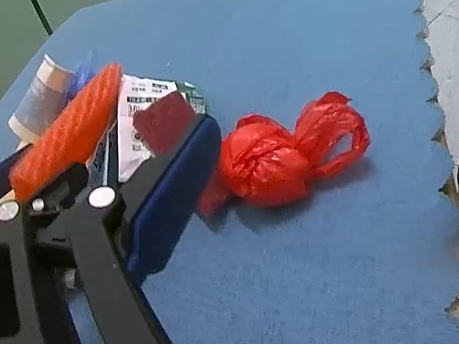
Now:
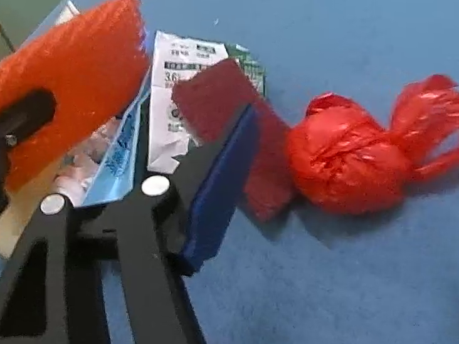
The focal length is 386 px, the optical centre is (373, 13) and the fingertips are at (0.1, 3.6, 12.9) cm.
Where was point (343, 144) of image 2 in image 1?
[256, 149]
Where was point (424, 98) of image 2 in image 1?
[317, 110]
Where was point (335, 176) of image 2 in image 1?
[252, 174]
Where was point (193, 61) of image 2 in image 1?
[149, 96]
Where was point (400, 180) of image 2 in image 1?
[304, 176]
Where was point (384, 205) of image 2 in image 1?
[295, 197]
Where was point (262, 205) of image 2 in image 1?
[205, 203]
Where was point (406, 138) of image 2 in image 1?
[304, 142]
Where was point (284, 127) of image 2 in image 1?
[220, 142]
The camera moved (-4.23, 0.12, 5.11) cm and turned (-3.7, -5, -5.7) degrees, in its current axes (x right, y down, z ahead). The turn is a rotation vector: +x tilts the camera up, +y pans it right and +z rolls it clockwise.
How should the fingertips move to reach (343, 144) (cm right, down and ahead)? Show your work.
Same point in image 1: (256, 149)
Lens distortion: too large to triangulate
Depth ≈ 16.5 cm
Right of the camera ≈ -1.3 cm
Down from the camera ≈ 5.8 cm
Offset = (right, down, depth) − fingertips = (-1.3, 5.8, 16.5) − (0.1, 3.6, 12.9) = (-1.4, 2.2, 3.6) cm
Would the fingertips close on that exact spot? no
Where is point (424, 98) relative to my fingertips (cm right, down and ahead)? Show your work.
Same point in image 1: (317, 110)
Lens distortion: small
Without the rotation = (317, 110) rotated by (3.7, 5, 5.7) degrees = (344, 79)
Disparity in x = 344 − 424 = -80 px
Pixels from centre = 344 − 373 = -29 px
Depth = (focal length × move right − pixels from centre × move ahead) ÷ disparity = (386 × (-4.23) − (-29) × 5.11) ÷ (-80) = (-1632.78 − (-148.19)) ÷ (-80) = -1484.59 ÷ (-80) = 18.6 cm
Right of the camera = (x − centre x) × depth ÷ focal length = (424 − 373) × 18.6 ÷ 386 = 2.5 cm
Down from the camera = (y − centre y) × depth ÷ focal length = (98 − 13) × 18.6 ÷ 386 = 4.1 cm
Offset = (right, down, depth) − fingertips = (2.5, 4.1, 18.6) − (0.1, 3.6, 12.9) = (2.4, 0.5, 5.7) cm
Would the fingertips close on that exact spot? no
